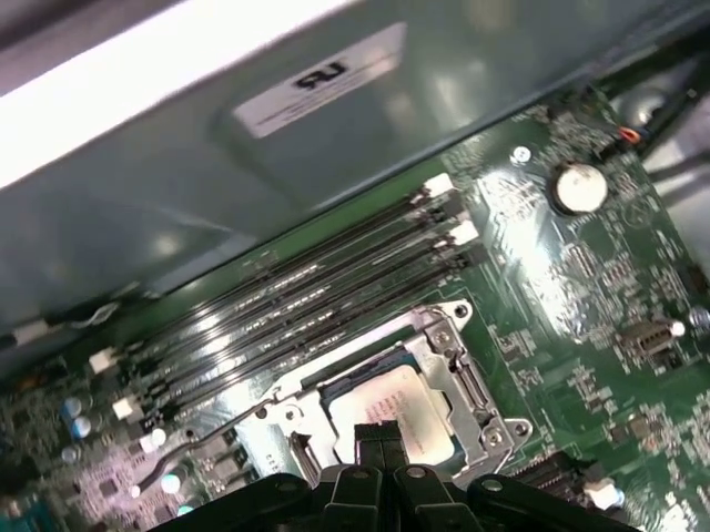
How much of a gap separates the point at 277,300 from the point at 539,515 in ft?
0.397

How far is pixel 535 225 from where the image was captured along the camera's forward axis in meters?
0.184

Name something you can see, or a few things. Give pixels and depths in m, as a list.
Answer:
- white label (318, 81): 0.073 m
- grey wall (168, 165): 0.077 m

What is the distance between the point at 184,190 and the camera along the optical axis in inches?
3.60

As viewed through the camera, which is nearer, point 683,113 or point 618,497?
point 618,497

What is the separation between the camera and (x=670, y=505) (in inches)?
7.20

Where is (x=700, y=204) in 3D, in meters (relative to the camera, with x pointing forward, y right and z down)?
(0.197, 0.157, -0.030)

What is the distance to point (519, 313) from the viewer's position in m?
0.184

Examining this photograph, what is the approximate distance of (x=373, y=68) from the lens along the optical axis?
3.09 inches

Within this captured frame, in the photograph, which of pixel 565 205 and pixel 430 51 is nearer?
pixel 430 51

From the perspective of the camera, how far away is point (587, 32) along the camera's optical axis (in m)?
0.127

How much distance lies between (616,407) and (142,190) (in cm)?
19.5

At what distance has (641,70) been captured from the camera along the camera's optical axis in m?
0.198

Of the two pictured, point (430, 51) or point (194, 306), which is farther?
point (194, 306)

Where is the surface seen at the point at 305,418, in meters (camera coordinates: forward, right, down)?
(0.180, -0.019, 0.061)

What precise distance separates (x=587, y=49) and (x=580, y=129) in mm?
45

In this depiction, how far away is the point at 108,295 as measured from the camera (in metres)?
0.154

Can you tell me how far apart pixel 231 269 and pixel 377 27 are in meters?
0.137
